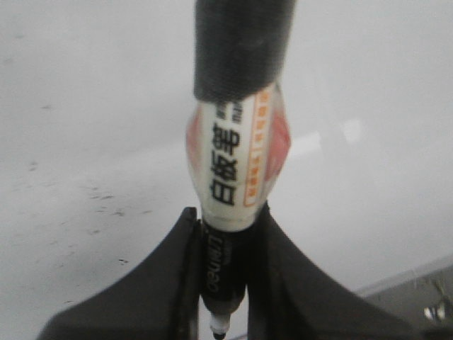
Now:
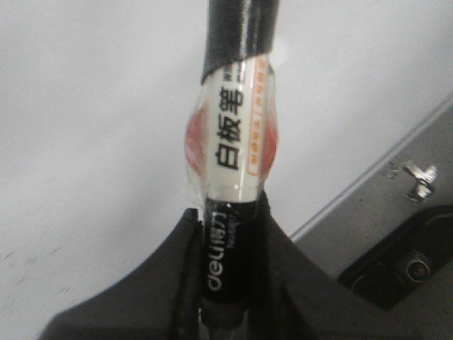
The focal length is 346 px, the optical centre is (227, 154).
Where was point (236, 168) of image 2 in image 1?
moved
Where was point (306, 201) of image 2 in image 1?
[379, 265]
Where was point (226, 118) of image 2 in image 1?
moved
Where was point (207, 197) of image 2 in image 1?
moved
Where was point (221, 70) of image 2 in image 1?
moved
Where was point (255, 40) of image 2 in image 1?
moved
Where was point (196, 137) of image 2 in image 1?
moved
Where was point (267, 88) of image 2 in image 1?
moved
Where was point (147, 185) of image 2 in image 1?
hidden
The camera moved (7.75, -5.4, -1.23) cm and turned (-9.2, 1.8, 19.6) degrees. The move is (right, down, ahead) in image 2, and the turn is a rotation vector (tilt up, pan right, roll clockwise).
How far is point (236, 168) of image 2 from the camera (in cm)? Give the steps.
Same point in image 1: it moved, so can't triangulate
Depth by eye ≈ 10.1 cm
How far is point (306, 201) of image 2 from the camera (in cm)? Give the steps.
Same point in image 1: (379, 265)
Lens distortion: small
Corrected for the turn = (379, 265) rotated by (9.2, -1.8, -19.6) degrees = (381, 154)
Parallax in x = 381 - 306 = 75 px
Pixels from centre = 381 - 227 = 154 px
Depth = (focal length * move right - pixels from centre * move ahead) / parallax = (346 * 7.75 - 154 * (-1.23)) / 75 = (2681.5 - (-189.42)) / 75 = 2870.92 / 75 = 38.3 cm
